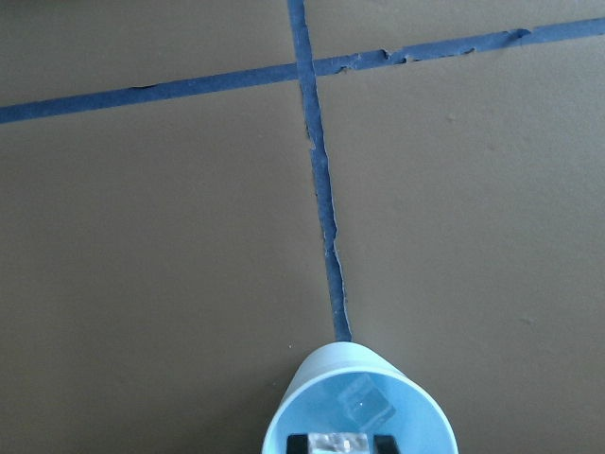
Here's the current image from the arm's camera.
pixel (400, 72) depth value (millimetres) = 256
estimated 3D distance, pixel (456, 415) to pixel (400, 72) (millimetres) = 203
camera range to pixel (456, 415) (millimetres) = 253
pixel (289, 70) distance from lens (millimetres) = 257
